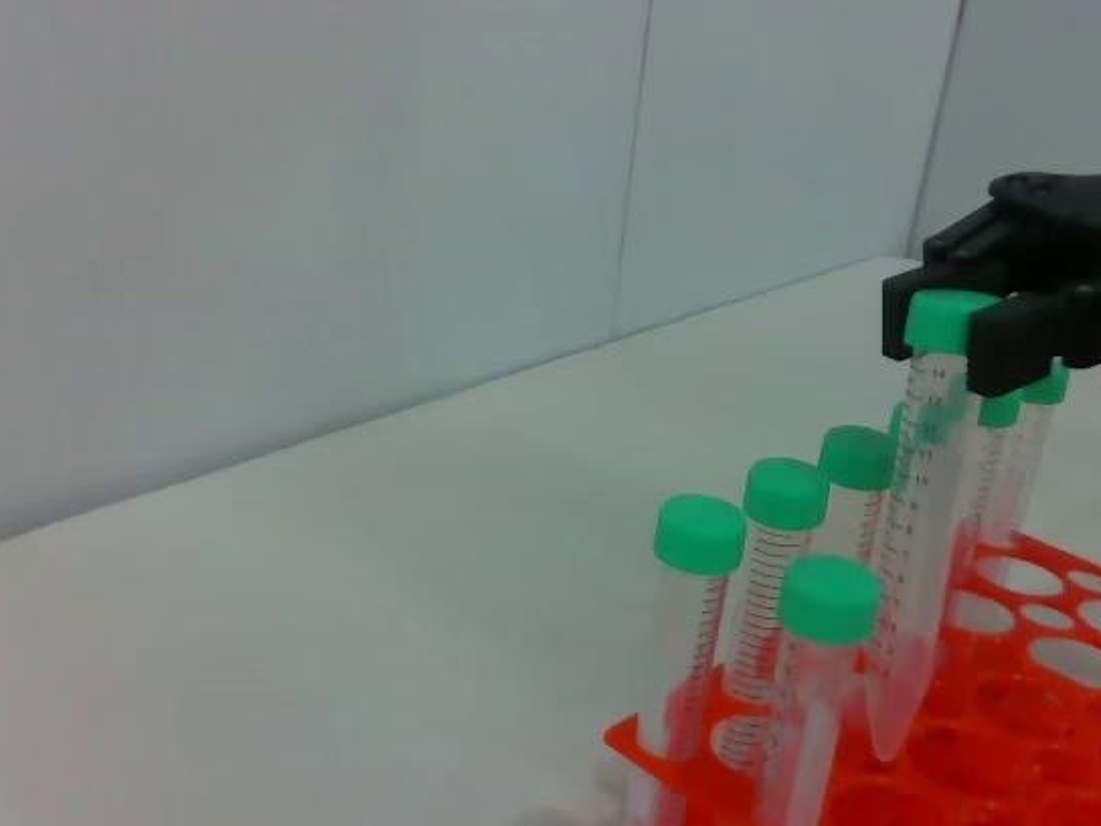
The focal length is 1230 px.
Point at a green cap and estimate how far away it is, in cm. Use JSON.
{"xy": [828, 606], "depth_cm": 25.3}
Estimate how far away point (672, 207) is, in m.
0.73
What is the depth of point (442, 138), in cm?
56.6
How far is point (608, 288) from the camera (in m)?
0.71
